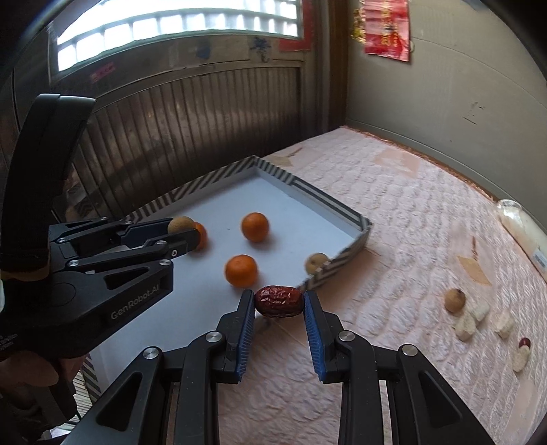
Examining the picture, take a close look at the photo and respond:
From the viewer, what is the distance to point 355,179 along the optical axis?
13.36 inches

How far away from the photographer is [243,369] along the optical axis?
0.072 metres

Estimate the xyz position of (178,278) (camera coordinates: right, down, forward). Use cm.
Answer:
(-10.6, 3.9, 21.3)

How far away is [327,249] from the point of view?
0.233 m

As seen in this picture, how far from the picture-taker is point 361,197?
0.991 feet

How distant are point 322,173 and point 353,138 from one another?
0.244 meters

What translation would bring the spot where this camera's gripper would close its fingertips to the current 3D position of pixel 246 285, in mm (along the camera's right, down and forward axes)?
(-28, 3, 65)

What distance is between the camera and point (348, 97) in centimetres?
62.8

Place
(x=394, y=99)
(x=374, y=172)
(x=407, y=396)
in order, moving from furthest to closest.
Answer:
1. (x=394, y=99)
2. (x=374, y=172)
3. (x=407, y=396)

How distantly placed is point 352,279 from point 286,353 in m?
0.100

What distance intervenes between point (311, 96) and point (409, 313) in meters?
0.681

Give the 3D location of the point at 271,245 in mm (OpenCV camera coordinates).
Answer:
(-4, 2, 240)

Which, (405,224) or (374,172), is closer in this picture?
(405,224)

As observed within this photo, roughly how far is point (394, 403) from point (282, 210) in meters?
0.255

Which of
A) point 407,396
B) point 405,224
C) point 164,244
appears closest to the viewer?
point 407,396

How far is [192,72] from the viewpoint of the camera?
284 mm

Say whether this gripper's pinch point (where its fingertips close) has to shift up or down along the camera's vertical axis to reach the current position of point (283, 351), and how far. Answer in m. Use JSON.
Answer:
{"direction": "down", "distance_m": 0.054}

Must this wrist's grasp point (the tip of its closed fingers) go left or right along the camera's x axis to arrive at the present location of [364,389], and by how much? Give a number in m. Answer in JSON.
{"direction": "right", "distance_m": 0.027}

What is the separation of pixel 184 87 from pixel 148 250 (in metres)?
0.376

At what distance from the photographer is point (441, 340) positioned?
0.481 feet

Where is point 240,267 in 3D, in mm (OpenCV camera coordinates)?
(-32, 22, 190)

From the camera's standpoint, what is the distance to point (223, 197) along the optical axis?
30.7 centimetres

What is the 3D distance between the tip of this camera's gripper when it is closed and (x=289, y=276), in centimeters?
8.3

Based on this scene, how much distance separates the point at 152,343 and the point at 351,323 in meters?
0.189

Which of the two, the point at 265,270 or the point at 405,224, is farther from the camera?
the point at 405,224

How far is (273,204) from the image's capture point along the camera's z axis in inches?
11.50

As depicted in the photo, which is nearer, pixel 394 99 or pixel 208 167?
pixel 208 167
